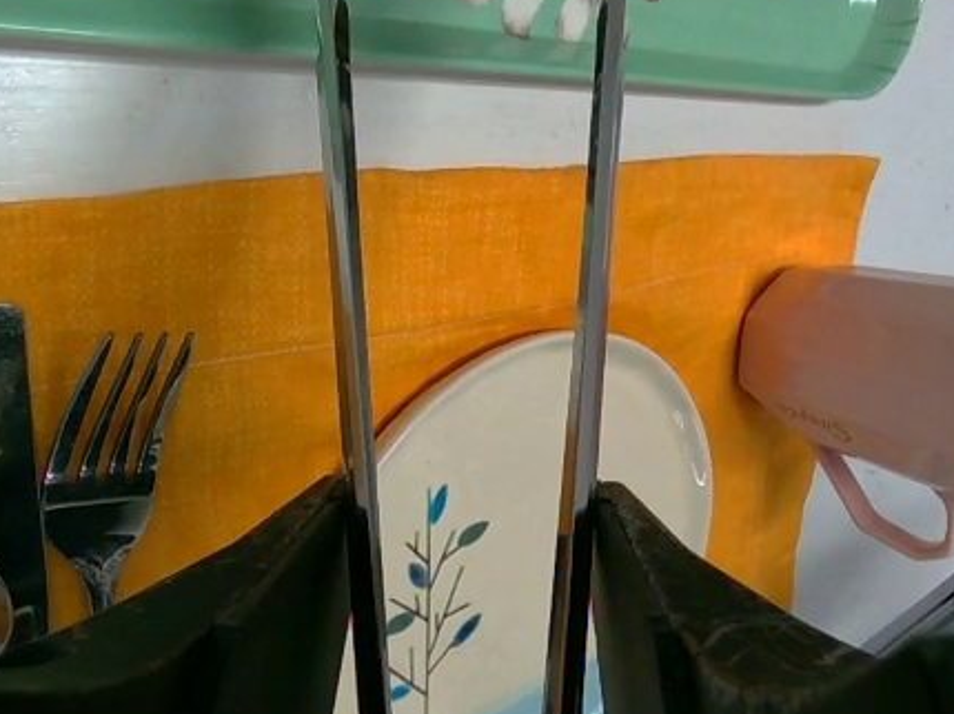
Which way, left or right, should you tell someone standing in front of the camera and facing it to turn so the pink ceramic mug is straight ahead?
Left
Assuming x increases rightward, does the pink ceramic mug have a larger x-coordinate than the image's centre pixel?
Yes
